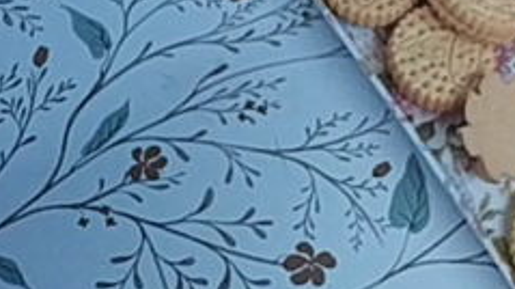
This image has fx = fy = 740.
To fit around the small round cookies, the fingers should spread 4.1cm.
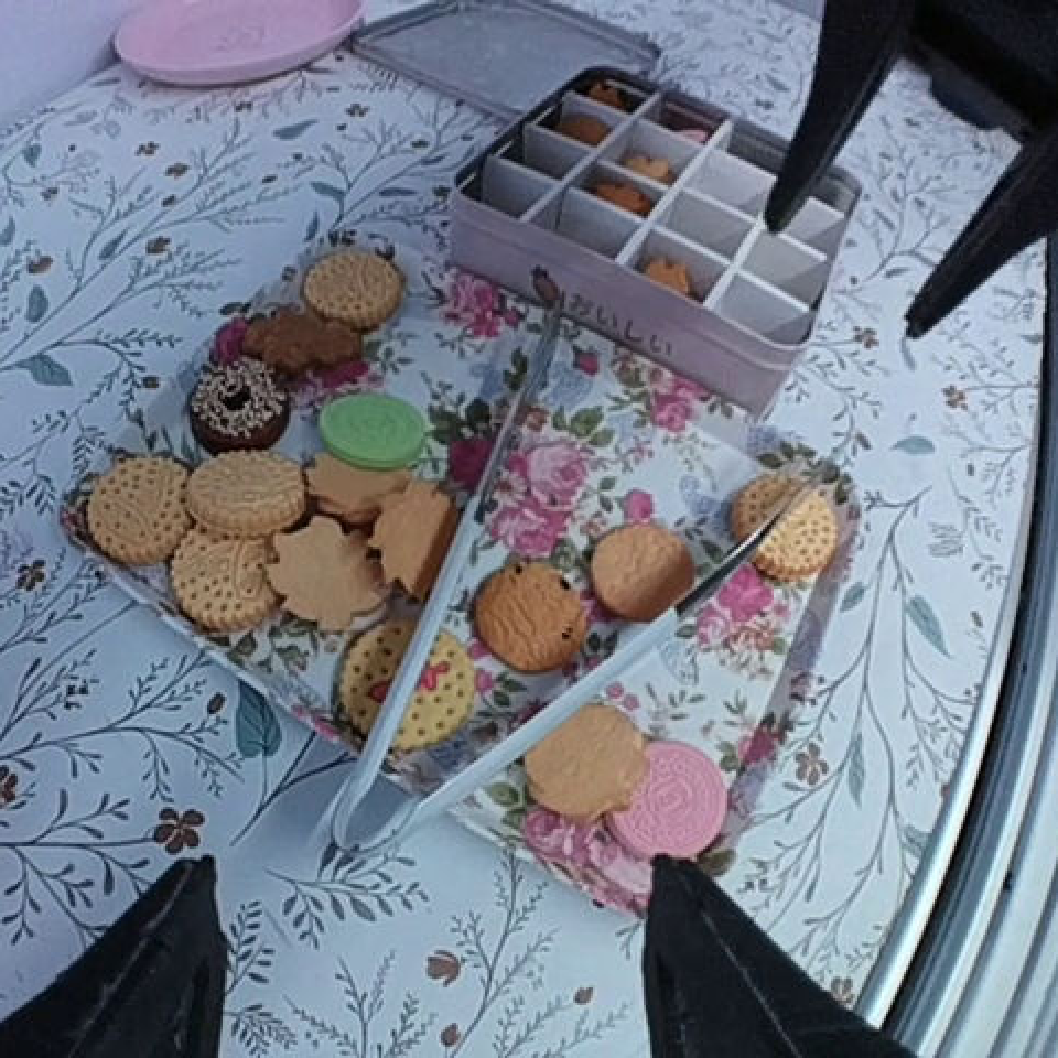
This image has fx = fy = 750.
To fit around the cookies, the fingers should spread 3.7cm.
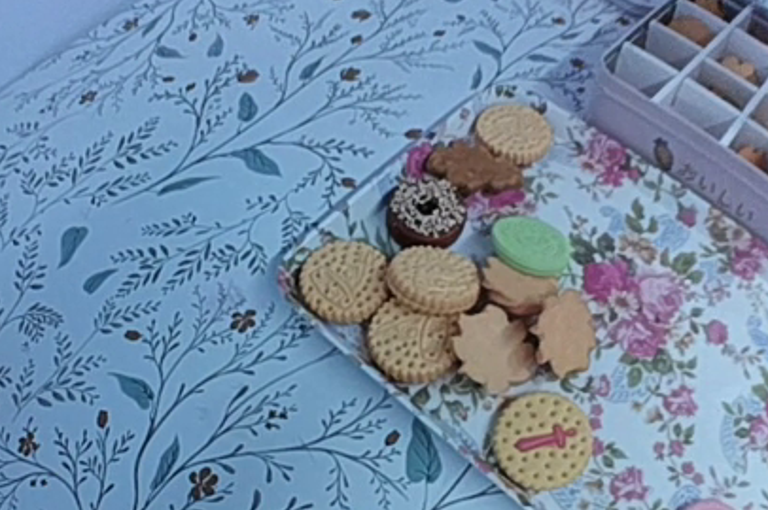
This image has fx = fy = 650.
To fit around one of the loose cookies, the fingers should spread 4.7cm.
